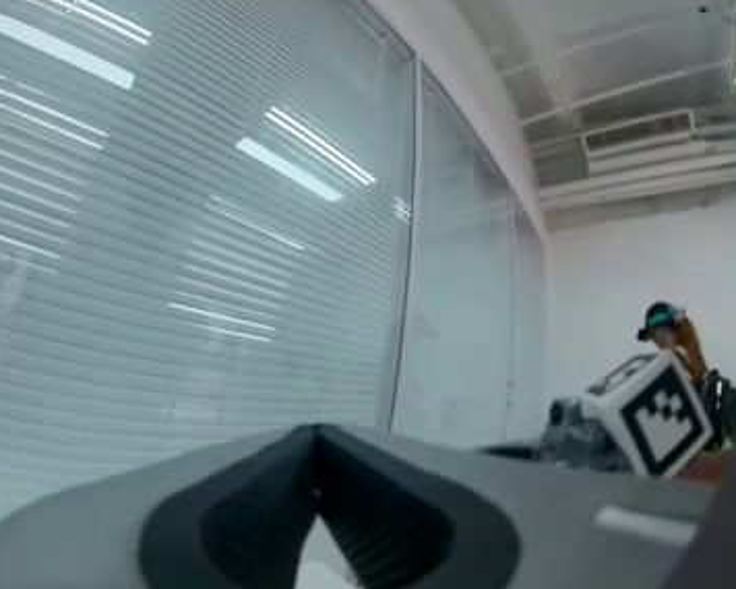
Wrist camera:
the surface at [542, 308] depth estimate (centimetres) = 300
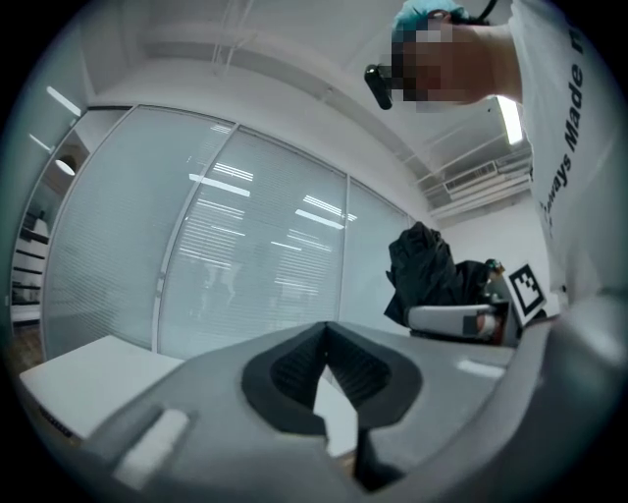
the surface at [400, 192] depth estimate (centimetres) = 246
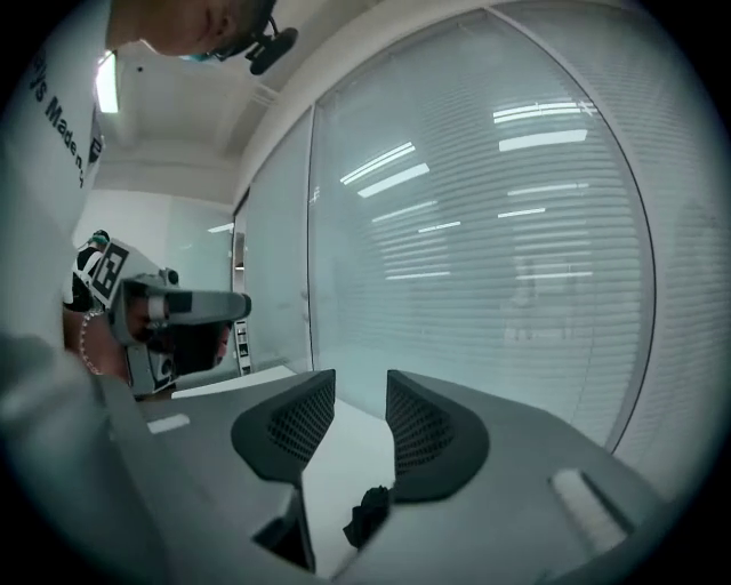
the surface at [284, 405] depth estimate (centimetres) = 6
